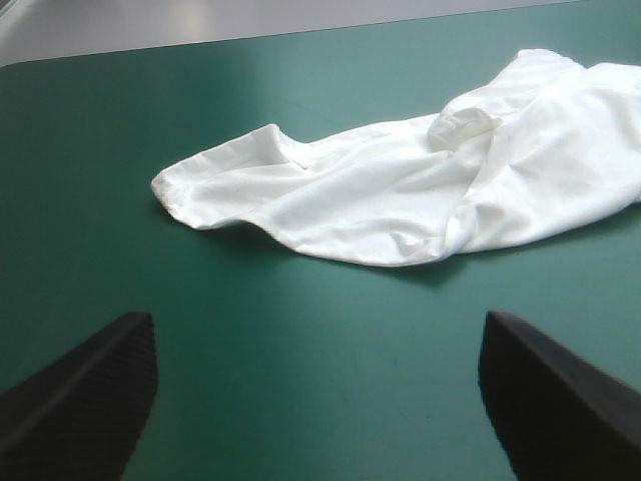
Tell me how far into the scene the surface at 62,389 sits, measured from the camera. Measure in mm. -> 82 mm.
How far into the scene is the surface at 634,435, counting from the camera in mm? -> 69 mm.
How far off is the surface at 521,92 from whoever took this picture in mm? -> 421 mm.
